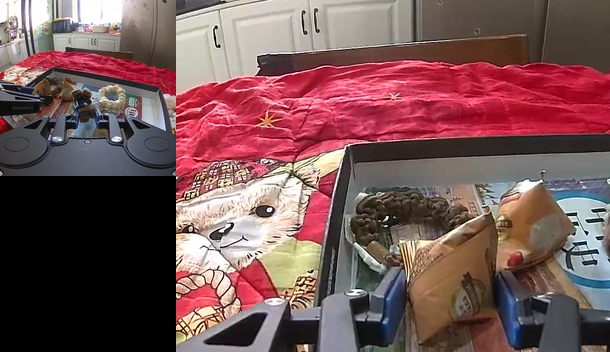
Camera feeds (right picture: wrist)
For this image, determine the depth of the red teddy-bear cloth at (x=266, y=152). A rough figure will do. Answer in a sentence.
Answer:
The red teddy-bear cloth at (x=266, y=152) lies at roughly 32 cm from the camera.
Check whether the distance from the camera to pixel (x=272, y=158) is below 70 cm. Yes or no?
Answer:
yes
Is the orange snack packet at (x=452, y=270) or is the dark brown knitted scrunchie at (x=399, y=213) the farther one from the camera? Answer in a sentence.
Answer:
Comparing the orange snack packet at (x=452, y=270) with the dark brown knitted scrunchie at (x=399, y=213), the object at greater depth is the dark brown knitted scrunchie.
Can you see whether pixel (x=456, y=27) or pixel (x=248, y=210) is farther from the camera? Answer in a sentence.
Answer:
Comparing pixel (x=456, y=27) with pixel (x=248, y=210), the object at greater depth is pixel (x=456, y=27).
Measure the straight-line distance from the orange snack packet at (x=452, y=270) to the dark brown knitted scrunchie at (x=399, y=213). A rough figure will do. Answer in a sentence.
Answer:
The estimated distance from the dark brown knitted scrunchie at (x=399, y=213) to the orange snack packet at (x=452, y=270) is 8 cm.
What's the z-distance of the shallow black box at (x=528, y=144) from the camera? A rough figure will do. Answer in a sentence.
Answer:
The camera depth at the shallow black box at (x=528, y=144) is 24 cm.
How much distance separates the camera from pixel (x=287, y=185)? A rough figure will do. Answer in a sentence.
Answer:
Judging by eye, pixel (x=287, y=185) is 28 cm from the camera.
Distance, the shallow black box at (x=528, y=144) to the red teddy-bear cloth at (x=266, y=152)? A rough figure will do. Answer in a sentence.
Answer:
Between the shallow black box at (x=528, y=144) and the red teddy-bear cloth at (x=266, y=152), the distance is 22 cm.
